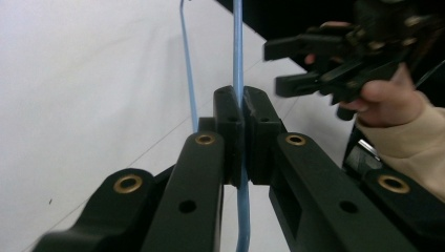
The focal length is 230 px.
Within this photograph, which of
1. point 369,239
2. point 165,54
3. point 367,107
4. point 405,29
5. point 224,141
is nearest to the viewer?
point 369,239

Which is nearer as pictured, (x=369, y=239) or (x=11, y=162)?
(x=369, y=239)

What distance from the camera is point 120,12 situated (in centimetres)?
32.7

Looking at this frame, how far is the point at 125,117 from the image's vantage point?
235mm

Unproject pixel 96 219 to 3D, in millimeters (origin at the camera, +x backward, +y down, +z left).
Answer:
(-51, 21, 28)

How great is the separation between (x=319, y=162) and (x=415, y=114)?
258mm

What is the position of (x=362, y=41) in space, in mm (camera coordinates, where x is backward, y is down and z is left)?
(-233, -87, -146)

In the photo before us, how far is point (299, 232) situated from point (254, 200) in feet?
0.60

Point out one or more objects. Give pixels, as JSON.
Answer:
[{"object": "wire", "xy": [238, 63]}]

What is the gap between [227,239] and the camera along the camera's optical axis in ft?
0.68

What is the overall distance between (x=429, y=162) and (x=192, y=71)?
313 millimetres

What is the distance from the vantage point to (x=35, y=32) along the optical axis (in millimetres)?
249

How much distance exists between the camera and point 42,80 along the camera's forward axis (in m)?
0.22

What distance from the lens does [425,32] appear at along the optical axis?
0.666 feet

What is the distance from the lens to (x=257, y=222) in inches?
8.97

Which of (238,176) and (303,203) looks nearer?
(303,203)

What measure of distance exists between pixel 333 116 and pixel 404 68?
0.546 ft

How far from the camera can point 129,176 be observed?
0.07m
